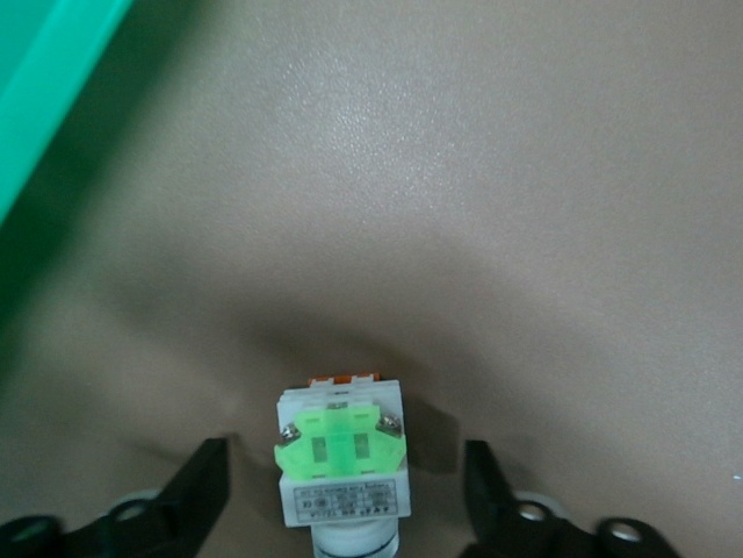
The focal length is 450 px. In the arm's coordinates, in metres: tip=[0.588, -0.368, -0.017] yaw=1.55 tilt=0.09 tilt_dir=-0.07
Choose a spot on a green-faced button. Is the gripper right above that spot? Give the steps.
Green-faced button: pixel (341, 463)
Spot straight below the gripper: (346, 454)
Offset right in the picture ≈ 0.001 m
Offset up in the picture ≈ 0.014 m
Picture right, in the arm's axes = (cos(yaw), sin(yaw)) = (cos(1.55), sin(1.55)) = (0.021, 1.000)
Picture up, in the arm's axes = (-sin(yaw), cos(yaw)) = (-1.000, 0.021)
Move = offset right * picture right + offset up * picture up = 0.001 * (0.021, 1.000) + 0.014 * (-1.000, 0.021) = (-0.014, 0.001) m
Goal = tip + move = (0.588, -0.368) + (-0.014, 0.001) = (0.574, -0.367) m
Distance to move = sqrt((-0.014)^2 + 0.001^2) = 0.014 m
Lined up (within 0.02 m)? 0.014 < 0.02, so yes
